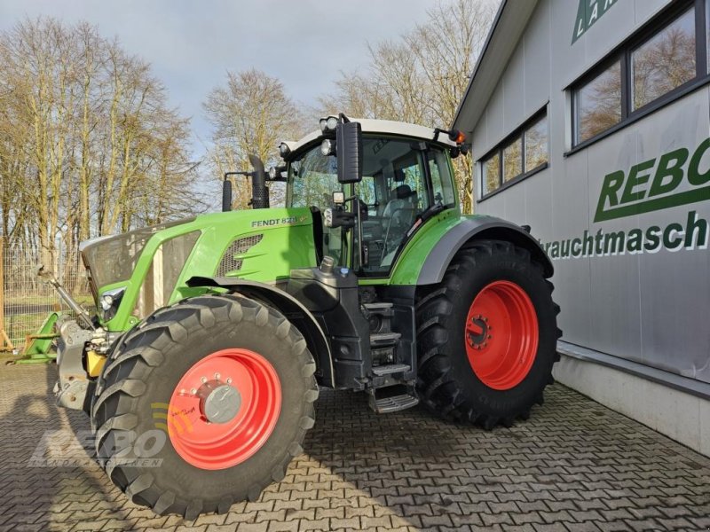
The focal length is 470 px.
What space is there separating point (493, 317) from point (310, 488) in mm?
2223

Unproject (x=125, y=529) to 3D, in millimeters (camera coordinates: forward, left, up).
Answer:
(2406, 1181, -1359)

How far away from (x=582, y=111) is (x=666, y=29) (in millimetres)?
1449

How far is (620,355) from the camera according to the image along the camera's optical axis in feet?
14.0

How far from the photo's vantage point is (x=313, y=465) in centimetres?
314

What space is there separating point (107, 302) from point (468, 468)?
2529 millimetres

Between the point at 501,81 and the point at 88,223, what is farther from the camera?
the point at 88,223

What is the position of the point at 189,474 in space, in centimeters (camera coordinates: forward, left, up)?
(240, 85, -107)

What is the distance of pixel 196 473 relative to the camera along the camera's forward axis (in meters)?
2.43

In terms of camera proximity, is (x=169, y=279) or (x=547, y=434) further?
(x=547, y=434)

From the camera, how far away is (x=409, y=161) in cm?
403

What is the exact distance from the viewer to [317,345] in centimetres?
318

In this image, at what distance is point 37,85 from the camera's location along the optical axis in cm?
1557

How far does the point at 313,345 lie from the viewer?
3.21 meters

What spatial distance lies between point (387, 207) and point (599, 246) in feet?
7.51

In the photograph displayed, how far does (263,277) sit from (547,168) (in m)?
4.27

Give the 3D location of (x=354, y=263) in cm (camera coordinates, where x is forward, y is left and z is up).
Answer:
(358, 0, 2)

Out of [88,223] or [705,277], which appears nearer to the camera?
[705,277]

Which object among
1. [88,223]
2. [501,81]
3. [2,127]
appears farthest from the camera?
[88,223]

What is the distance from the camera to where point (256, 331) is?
265 centimetres

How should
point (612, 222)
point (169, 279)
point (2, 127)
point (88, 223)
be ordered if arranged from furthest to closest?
point (88, 223), point (2, 127), point (612, 222), point (169, 279)

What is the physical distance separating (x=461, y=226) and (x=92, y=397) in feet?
9.33

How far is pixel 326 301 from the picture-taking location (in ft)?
10.5
